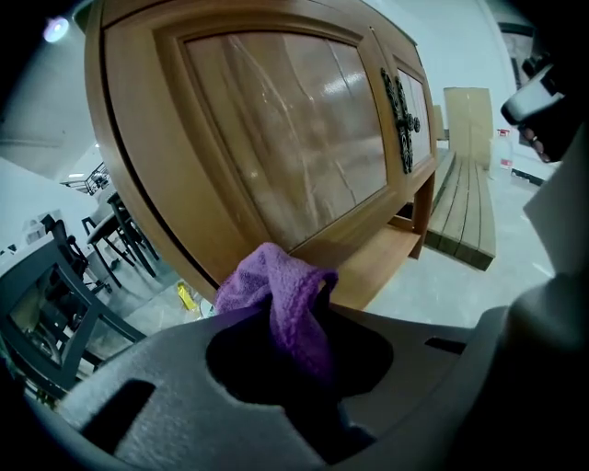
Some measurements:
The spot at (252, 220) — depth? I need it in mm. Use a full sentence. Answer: From the viewpoint of this photo, the spot at (252, 220) is 90 millimeters away.
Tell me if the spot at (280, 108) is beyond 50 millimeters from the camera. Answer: Yes.
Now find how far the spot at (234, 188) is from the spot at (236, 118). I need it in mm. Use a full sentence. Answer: The direct distance between the spot at (236, 118) and the spot at (234, 188) works out to 44 millimeters.
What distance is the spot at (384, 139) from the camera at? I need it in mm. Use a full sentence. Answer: Relative to the camera, the spot at (384, 139) sits at a depth of 131 millimeters.
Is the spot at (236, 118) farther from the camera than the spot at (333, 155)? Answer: No.
